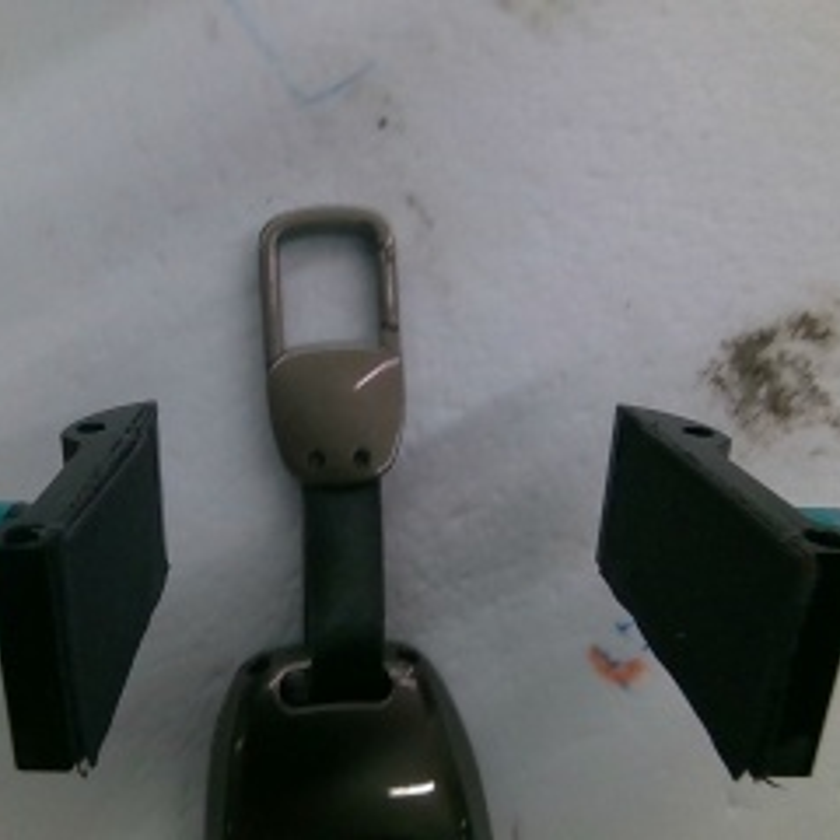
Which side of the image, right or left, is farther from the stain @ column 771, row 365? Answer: Left
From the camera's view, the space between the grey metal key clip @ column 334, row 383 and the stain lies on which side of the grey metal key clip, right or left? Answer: Right
